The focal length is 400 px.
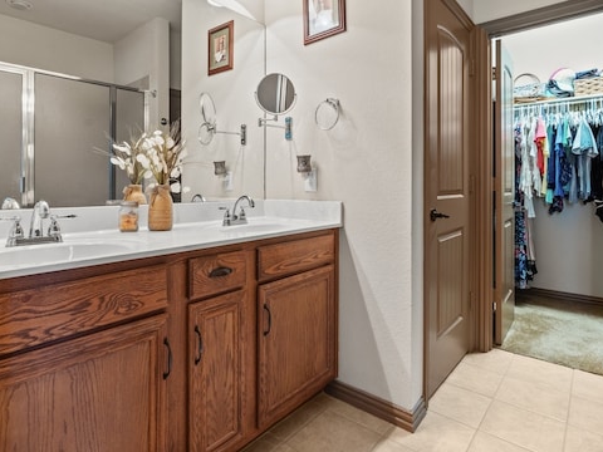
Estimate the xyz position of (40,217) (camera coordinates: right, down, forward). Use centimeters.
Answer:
(-91, -3, 137)

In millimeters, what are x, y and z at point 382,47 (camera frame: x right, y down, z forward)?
(355, -785, 1741)

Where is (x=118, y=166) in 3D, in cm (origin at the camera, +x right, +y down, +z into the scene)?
(-77, -25, 166)

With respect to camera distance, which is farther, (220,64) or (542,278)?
(542,278)

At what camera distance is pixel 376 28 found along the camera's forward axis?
5.76ft

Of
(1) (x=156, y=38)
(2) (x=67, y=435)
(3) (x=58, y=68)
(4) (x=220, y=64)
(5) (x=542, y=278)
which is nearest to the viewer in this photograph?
(2) (x=67, y=435)

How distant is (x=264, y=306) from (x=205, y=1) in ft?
5.28

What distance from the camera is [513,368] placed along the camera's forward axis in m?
2.28

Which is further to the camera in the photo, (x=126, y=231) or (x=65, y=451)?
(x=126, y=231)

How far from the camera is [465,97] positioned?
2.29 meters

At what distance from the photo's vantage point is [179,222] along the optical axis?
1.93m

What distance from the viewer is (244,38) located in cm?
222

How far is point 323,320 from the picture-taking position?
6.06 ft

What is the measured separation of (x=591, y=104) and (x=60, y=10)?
3.75 metres

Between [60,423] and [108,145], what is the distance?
3.56 ft

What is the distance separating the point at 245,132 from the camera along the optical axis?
7.44ft

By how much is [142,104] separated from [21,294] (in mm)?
1121

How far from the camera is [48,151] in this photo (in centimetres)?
147

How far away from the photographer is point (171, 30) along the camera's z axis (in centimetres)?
188

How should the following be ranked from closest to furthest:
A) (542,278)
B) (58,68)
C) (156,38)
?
1. (58,68)
2. (156,38)
3. (542,278)

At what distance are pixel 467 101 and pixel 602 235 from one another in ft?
6.74

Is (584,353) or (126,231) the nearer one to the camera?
(126,231)

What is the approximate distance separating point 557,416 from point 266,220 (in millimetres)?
1640
